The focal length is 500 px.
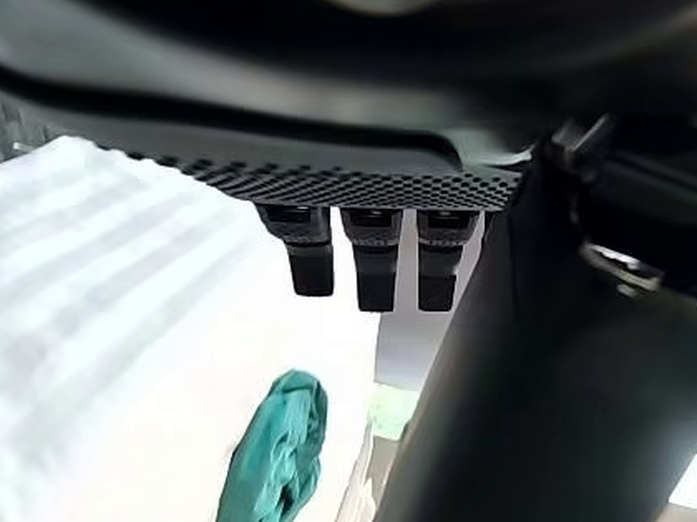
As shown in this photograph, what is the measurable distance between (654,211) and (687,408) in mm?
26

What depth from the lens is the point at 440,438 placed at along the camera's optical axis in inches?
2.98

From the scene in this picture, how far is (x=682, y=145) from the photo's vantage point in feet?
0.191

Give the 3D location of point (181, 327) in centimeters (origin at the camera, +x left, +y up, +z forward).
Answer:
(13.5, -5.6, 44.0)

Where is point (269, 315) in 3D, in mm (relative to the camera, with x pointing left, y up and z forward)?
(84, -61, 570)

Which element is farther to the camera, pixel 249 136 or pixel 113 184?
pixel 113 184

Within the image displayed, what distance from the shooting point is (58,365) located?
1.260 feet

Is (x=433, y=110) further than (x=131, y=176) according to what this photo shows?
No

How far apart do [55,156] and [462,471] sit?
590 mm

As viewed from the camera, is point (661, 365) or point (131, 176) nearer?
point (661, 365)

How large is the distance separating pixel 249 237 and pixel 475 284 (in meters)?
0.494

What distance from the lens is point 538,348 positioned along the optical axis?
6.3 cm

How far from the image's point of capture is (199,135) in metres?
0.069

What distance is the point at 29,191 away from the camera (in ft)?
1.682

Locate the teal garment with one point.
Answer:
(272, 463)

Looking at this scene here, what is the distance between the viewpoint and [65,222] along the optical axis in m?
0.493

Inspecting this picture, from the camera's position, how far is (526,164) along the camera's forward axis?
0.224ft
